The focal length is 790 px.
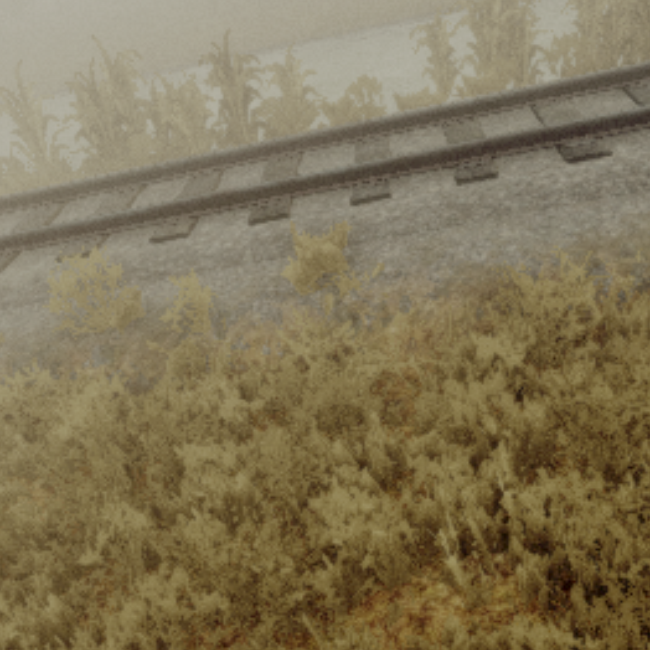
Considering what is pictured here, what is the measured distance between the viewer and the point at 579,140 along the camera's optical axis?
7564mm

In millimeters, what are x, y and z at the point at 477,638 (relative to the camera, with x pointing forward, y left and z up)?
(3565, -714, -1471)

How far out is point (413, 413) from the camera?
18.4ft

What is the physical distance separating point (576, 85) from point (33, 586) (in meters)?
7.50

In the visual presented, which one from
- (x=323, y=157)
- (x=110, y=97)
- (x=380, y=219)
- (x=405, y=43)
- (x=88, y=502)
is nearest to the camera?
(x=88, y=502)

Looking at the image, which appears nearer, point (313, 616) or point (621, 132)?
point (313, 616)

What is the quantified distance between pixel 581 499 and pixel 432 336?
90.5 inches

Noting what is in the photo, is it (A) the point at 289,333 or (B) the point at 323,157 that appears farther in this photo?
(B) the point at 323,157

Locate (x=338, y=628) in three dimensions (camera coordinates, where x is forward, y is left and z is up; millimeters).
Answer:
(3803, -71, -1514)

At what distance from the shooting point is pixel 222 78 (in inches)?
466

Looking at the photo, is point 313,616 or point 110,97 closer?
point 313,616

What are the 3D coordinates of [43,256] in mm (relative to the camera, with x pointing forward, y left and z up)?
(8282, 2873, 659)

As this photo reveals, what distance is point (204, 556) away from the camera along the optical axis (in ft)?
13.0

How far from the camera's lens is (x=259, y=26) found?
72.9ft

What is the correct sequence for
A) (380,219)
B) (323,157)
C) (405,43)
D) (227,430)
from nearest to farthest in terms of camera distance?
(227,430) → (380,219) → (323,157) → (405,43)

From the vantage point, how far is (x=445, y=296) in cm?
614

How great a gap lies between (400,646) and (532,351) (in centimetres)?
259

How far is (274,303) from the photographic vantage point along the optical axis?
6.53 metres

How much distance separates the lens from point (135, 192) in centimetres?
946

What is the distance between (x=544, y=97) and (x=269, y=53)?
14.0 meters

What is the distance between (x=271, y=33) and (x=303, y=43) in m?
0.97

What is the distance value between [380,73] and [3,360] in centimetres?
1224

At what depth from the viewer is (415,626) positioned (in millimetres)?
3930
